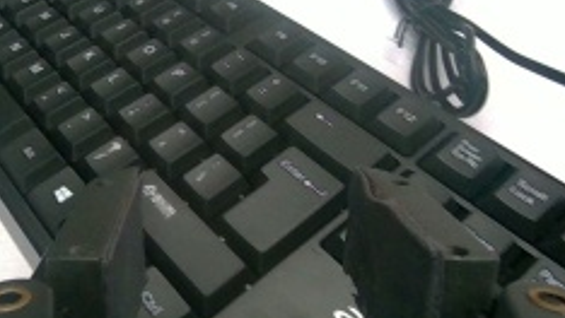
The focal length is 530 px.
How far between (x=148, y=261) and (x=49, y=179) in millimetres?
44

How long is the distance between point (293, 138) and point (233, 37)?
5.8 cm

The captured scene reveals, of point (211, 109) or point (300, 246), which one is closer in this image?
point (300, 246)

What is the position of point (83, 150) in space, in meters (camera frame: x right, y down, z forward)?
(-0.066, -0.003, 0.168)

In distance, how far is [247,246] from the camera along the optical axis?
0.144m

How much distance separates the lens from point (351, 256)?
0.101 metres

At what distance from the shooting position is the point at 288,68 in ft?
0.630

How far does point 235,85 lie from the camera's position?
18.4cm

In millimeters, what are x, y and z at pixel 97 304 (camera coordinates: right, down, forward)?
(-25, 20, 68)

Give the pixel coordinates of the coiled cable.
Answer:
(440, 25)

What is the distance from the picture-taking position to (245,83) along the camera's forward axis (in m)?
0.187

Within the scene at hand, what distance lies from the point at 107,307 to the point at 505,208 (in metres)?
0.119

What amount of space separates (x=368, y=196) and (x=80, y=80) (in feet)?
0.442

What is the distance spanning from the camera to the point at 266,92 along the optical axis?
18.0 centimetres

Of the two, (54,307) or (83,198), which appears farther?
(83,198)

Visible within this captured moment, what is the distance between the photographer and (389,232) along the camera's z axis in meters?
0.086

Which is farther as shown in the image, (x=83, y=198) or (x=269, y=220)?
(x=269, y=220)

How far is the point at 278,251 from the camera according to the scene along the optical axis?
0.145 meters
